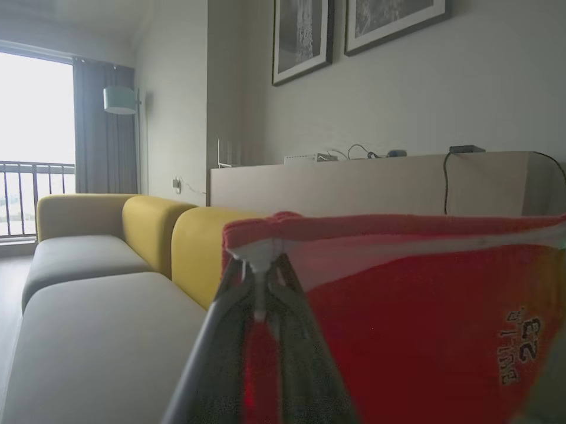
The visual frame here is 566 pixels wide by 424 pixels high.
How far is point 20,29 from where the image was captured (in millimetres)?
2553

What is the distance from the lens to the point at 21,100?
274.9 cm

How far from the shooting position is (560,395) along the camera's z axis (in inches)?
25.69

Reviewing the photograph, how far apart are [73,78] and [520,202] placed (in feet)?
12.698

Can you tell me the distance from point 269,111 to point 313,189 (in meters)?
0.829

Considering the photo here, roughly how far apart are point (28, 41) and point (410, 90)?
3.577 metres

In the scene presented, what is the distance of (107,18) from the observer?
2.717 meters

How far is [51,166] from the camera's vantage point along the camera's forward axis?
9.668ft

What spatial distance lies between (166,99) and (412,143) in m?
2.023

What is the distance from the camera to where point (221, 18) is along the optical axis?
178.5 centimetres

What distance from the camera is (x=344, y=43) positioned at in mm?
1309

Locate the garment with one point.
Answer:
[428, 318]

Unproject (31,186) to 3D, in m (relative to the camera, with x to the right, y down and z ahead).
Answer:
(-2.721, -0.286, 2.842)

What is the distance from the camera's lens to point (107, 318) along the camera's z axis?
0.836 m

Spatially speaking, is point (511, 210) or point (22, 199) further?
point (22, 199)

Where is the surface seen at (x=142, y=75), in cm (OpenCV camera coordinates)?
(-149.1, -145.5, 297.0)

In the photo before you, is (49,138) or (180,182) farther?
(49,138)
